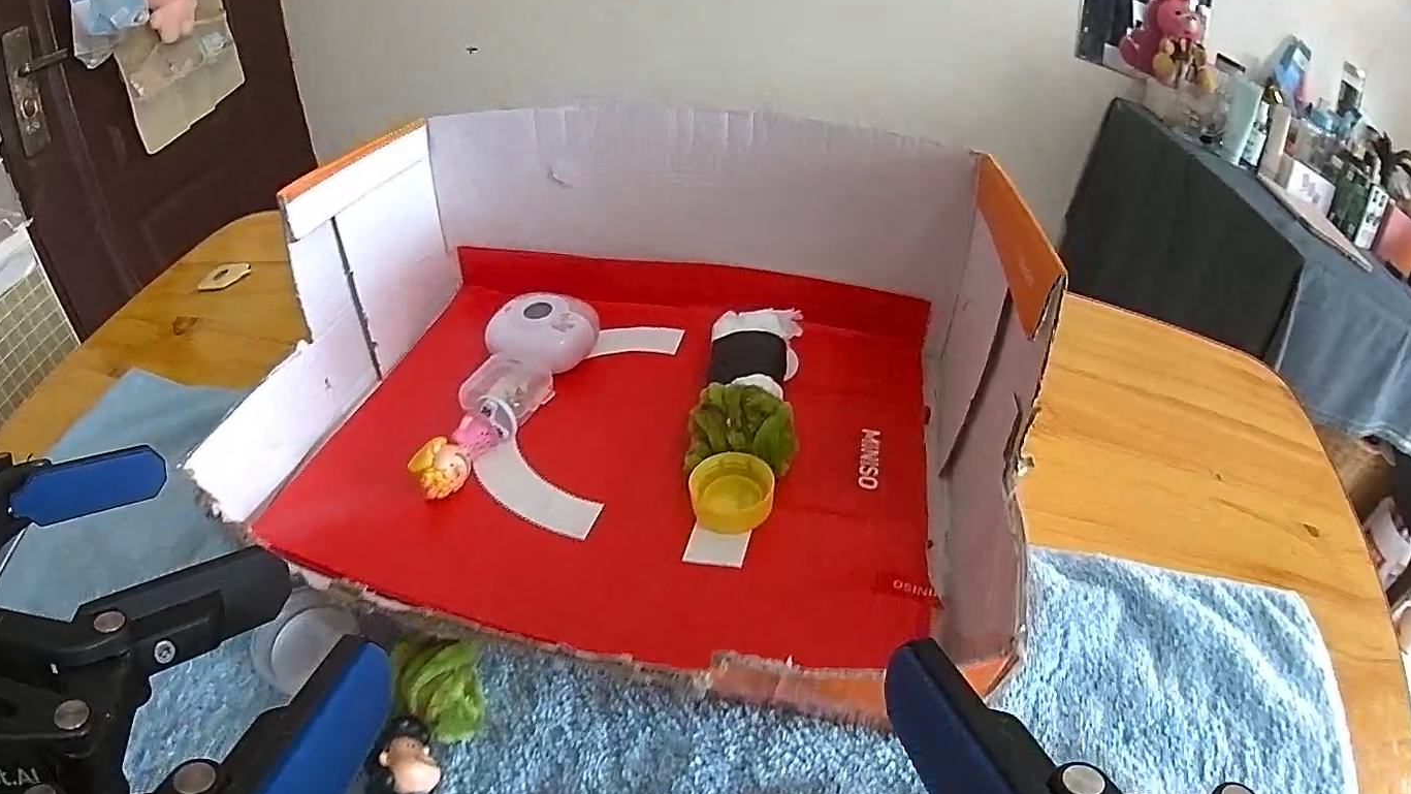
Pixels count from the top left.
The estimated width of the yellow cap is 3.0 cm.
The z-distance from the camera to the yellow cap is 22.9 cm.
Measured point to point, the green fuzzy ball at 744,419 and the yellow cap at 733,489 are 2.7 cm apart.
